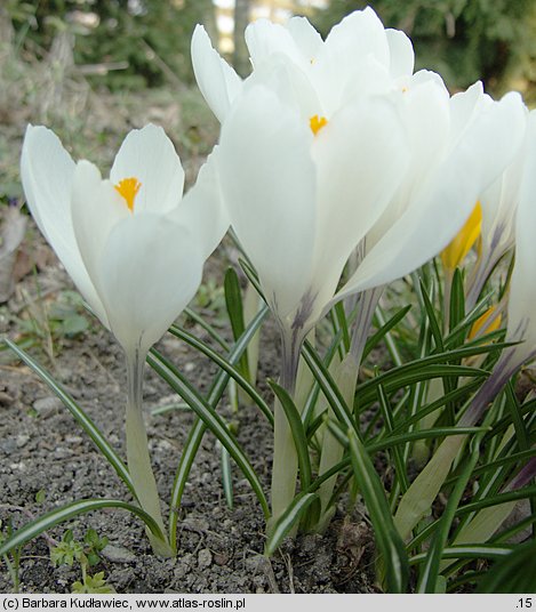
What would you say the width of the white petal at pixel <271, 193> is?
It's about 19mm across.
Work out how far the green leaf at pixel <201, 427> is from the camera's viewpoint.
I'd say 290mm.
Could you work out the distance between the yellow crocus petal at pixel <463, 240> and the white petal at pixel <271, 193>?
It comes to 118mm.
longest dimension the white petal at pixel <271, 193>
Somewhere around 49mm.
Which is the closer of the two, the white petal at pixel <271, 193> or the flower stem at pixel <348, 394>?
The white petal, I think.
